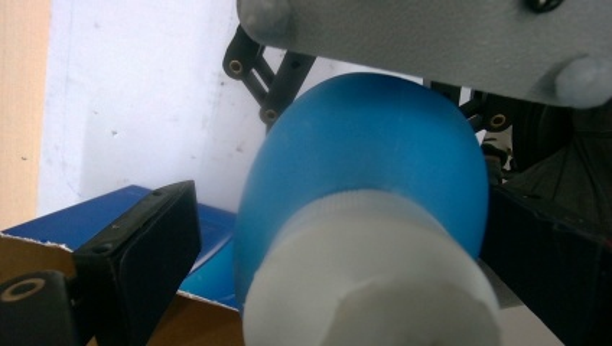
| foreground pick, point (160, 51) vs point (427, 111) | point (427, 111) |
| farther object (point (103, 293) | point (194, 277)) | point (194, 277) |
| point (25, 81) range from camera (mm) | 390 |
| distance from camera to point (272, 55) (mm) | 341 |
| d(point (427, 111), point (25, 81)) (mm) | 506 |
